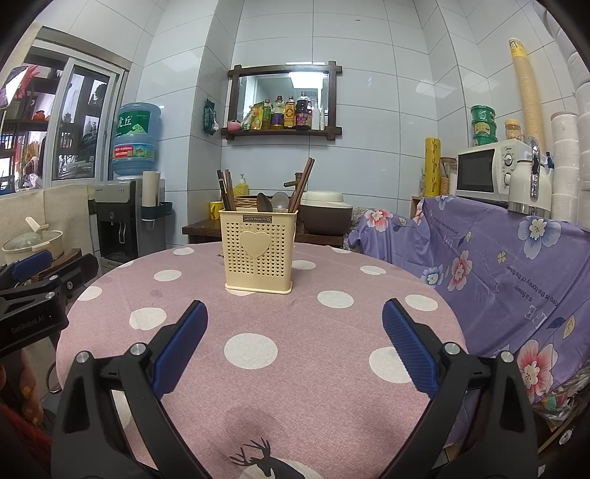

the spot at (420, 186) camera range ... 129 cm
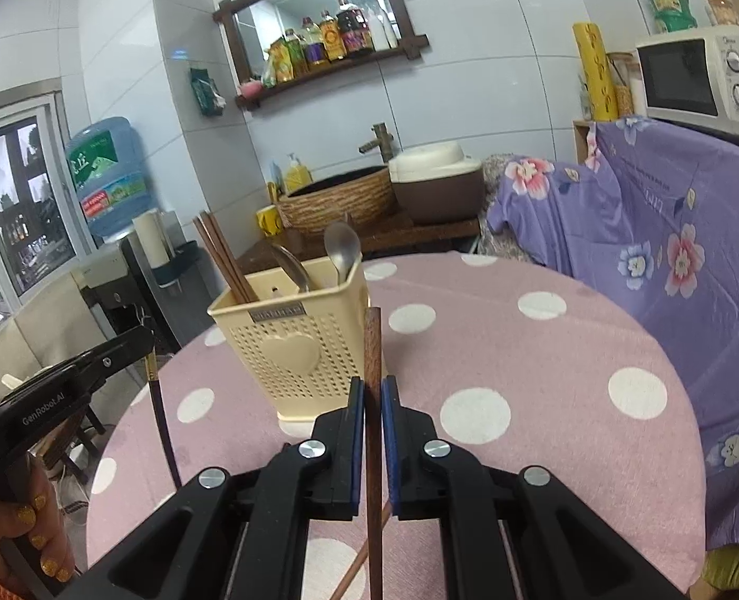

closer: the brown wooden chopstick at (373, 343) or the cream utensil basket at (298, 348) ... the brown wooden chopstick
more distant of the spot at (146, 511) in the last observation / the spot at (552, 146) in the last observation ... the spot at (552, 146) in the last observation
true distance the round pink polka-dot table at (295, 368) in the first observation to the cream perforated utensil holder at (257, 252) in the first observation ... 23 cm
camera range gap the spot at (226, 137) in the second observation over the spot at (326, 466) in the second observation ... 96 cm
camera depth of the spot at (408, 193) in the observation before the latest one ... 134 cm
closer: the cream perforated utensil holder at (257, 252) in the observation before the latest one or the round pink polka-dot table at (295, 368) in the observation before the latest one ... the round pink polka-dot table
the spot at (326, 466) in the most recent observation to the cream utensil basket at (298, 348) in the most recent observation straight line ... 21 cm
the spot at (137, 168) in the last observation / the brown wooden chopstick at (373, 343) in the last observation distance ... 115 cm
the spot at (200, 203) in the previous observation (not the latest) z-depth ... 122 cm
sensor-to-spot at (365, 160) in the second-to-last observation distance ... 133 cm
